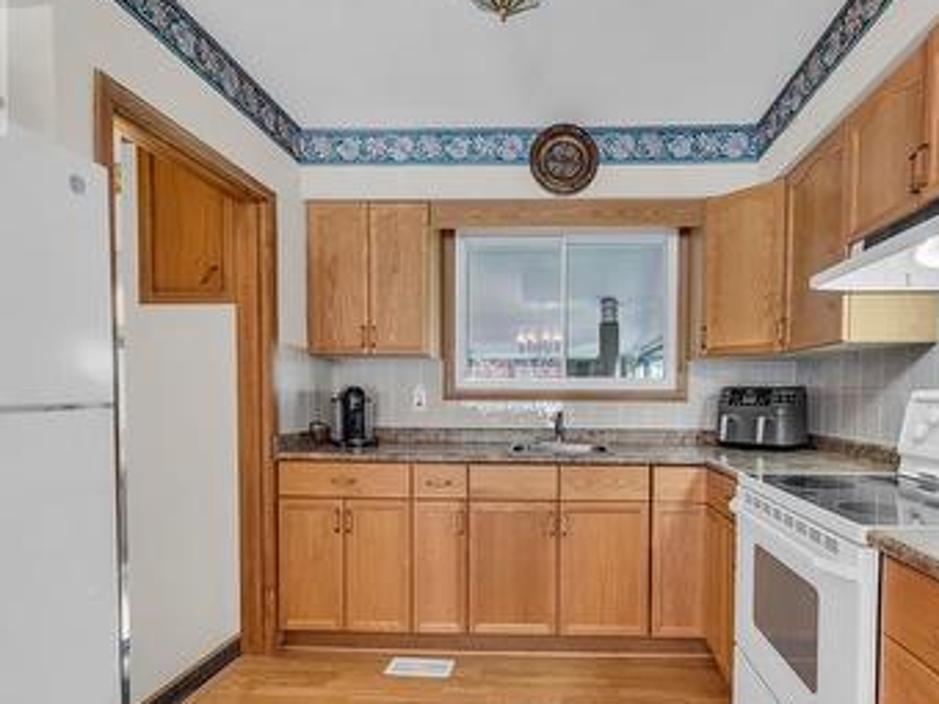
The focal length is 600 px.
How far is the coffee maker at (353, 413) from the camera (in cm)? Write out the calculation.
Edges: (353, 385), (353, 448)
Physical size ≈ 32.1 cm
Size in pixels = 448 - 385 = 63 px
Depth = focal length × physical size / size in pixels = 600 × 32.1 / 63 = 305.7 cm
